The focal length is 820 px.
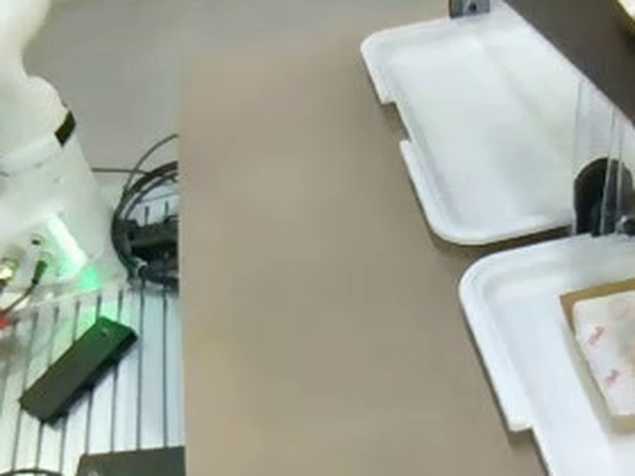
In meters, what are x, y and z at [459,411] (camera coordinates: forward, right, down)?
(0.595, 0.105, 0.128)

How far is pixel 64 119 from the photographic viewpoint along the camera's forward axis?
0.99 m

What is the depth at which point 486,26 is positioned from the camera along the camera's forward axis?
3.425ft

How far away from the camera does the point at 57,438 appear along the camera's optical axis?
84.9 centimetres

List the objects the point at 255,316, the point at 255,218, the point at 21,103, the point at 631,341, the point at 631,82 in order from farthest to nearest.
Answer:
1. the point at 21,103
2. the point at 255,218
3. the point at 255,316
4. the point at 631,341
5. the point at 631,82

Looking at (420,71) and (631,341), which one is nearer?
(631,341)

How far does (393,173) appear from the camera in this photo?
85.1cm

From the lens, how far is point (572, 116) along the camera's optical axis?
86.5 cm

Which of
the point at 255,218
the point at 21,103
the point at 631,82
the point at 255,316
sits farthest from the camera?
the point at 21,103

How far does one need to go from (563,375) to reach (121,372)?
52.2cm

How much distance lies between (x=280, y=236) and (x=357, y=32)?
44.6cm

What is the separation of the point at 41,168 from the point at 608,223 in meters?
0.67

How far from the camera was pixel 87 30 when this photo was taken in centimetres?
361.2

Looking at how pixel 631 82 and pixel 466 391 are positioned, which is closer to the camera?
pixel 631 82

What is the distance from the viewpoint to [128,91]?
297.7cm

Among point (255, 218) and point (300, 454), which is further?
point (255, 218)

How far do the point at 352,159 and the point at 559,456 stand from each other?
441mm

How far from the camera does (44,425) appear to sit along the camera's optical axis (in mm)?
869

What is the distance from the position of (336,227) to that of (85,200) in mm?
402

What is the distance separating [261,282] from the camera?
2.487 feet

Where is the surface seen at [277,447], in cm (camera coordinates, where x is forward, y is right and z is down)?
(60.5, -3.1, 15.8)

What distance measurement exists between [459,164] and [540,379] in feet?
0.98

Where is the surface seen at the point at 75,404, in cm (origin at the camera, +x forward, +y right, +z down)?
(88.7, -27.5, 18.2)
